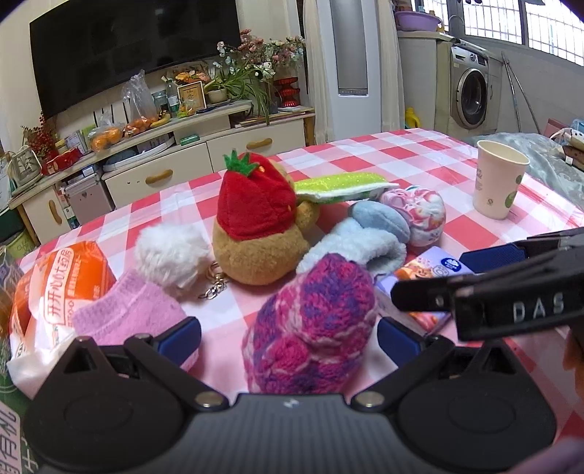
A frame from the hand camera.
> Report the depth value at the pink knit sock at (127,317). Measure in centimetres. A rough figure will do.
13 cm
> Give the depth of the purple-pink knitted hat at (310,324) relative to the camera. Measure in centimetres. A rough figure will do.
11 cm
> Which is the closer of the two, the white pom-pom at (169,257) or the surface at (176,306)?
the surface at (176,306)
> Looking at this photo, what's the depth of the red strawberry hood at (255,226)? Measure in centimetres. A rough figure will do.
18 cm
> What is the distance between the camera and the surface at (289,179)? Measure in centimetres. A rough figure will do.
19 cm
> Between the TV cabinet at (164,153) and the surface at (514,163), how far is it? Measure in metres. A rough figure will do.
1.23 m
